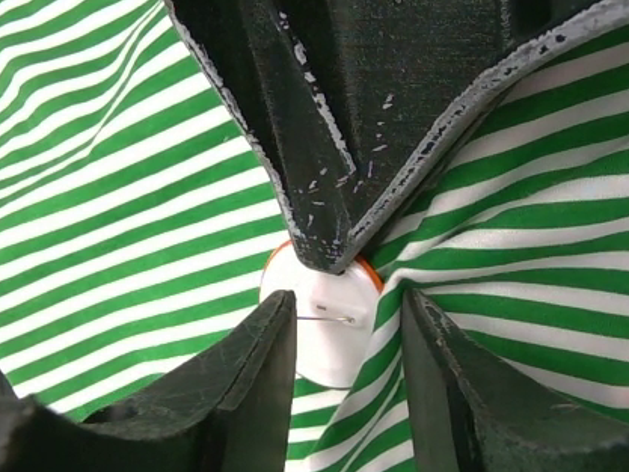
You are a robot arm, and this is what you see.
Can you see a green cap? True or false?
false
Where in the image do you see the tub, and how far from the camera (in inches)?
no tub visible
